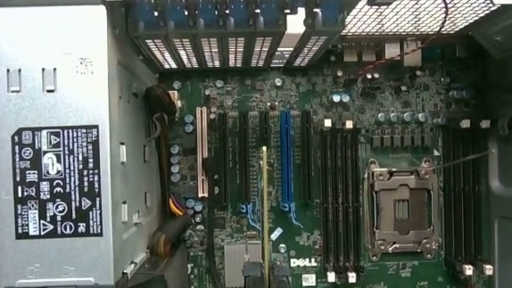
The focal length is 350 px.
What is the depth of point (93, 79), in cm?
20.1
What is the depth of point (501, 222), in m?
0.34
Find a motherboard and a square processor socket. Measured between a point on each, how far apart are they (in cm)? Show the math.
Motherboard: at (376, 191), depth ≈ 34.8 cm
Square processor socket: at (401, 205), depth ≈ 35.0 cm
Offset across the image ≈ 3.0 cm
Depth offset = 35.0 - 34.8 = 0.2 cm
Straight-line distance = sqrt(offset across the image^2 + depth offset^2) = sqrt(3.0^2 + 0.2^2) = 3.0 cm
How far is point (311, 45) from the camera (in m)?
0.28
